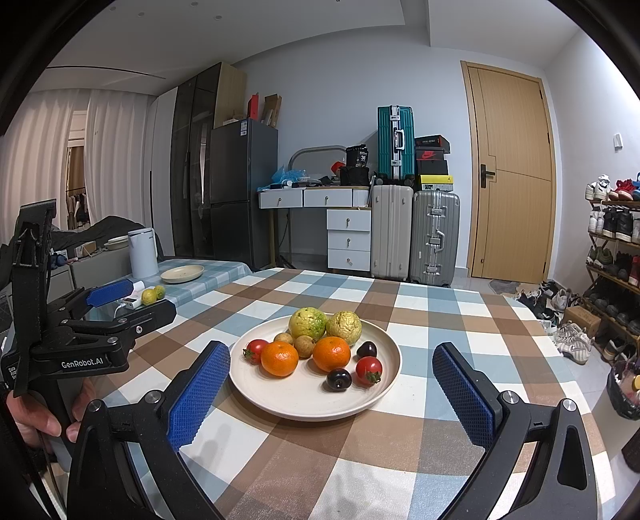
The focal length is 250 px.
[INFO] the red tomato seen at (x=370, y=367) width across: 2.8 cm
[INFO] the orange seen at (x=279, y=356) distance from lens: 25.0 cm
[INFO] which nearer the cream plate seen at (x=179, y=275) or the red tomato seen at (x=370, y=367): the red tomato
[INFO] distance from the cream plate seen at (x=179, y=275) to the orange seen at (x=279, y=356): 85.0 cm
